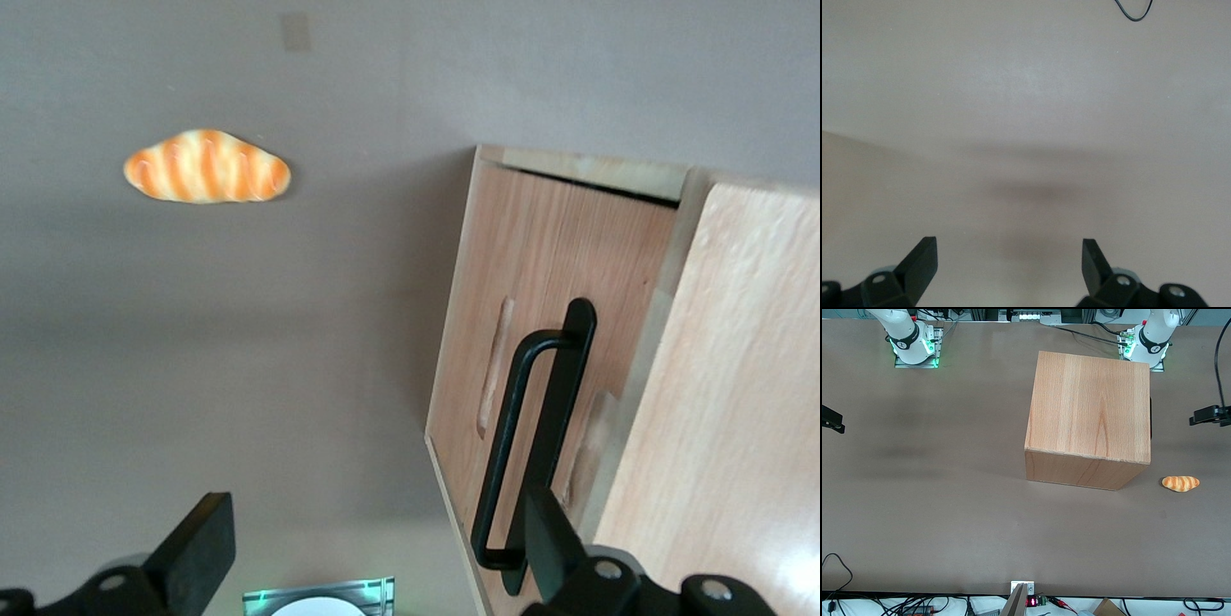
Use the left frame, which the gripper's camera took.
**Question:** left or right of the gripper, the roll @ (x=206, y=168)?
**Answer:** left

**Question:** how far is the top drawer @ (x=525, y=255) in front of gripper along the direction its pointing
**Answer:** 20.9 centimetres

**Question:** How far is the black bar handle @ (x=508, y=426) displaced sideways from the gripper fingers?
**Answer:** right by 6.8 centimetres

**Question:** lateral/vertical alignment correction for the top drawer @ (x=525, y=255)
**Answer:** right by 9.4 centimetres, up by 6.2 centimetres

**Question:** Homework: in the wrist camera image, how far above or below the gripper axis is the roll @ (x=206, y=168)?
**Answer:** up by 13.3 centimetres

